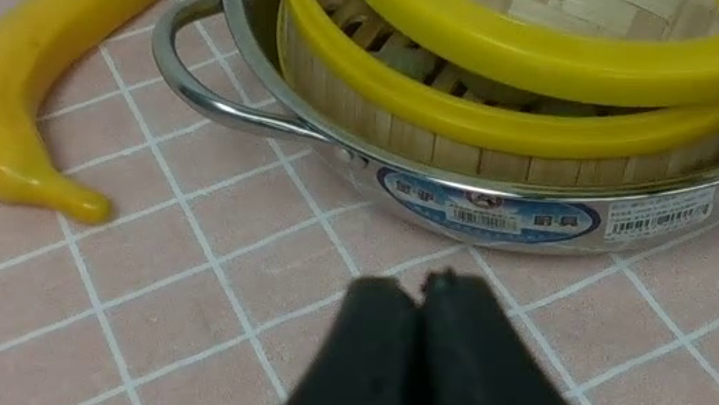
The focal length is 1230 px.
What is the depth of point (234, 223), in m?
0.502
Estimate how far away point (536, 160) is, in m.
0.439
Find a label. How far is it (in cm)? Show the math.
Pixel: (498, 219)
Opposite edges: (391, 196), (589, 233)
Apparent size = √((589 - 391)² + (233 - 196)²) = 201 px
Actual size ≈ 7.3 cm
Depth = focal length · actual size / apparent size = 1230 · 7.3 / 201 = 44.7 cm
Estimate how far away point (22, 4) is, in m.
0.569
